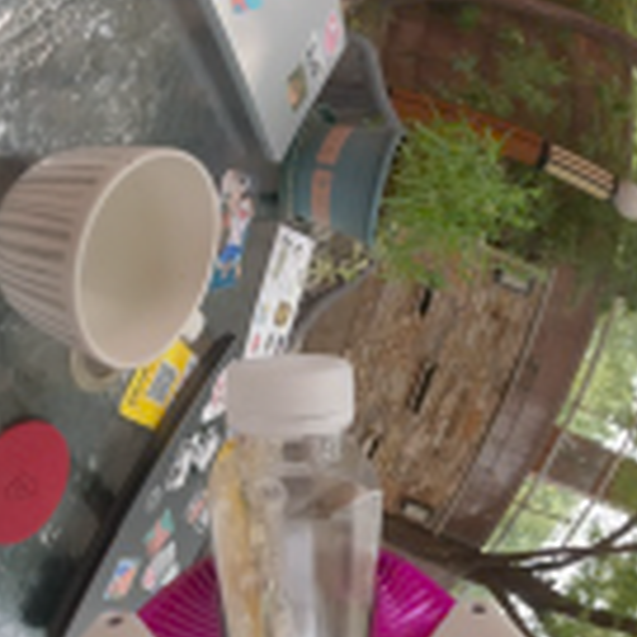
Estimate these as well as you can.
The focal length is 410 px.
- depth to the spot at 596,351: 281.6 cm
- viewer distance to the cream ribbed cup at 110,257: 18.6 cm
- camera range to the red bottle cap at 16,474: 18.7 cm
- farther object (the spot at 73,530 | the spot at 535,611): the spot at 535,611
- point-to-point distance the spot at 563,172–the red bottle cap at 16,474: 253.7 cm
